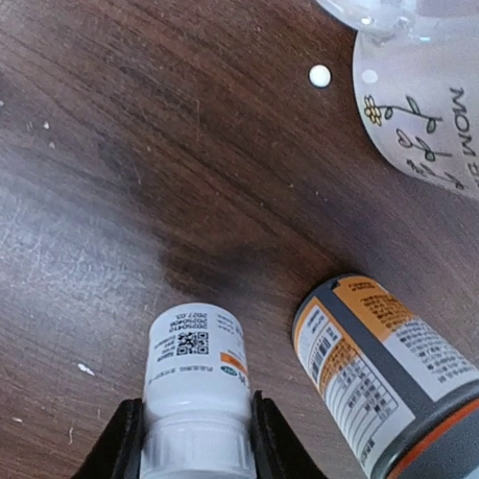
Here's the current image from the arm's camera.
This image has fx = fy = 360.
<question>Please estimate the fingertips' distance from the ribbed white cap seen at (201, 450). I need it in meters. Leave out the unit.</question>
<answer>0.02</answer>
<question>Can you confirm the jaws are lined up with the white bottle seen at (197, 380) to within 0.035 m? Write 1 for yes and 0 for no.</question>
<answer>1</answer>
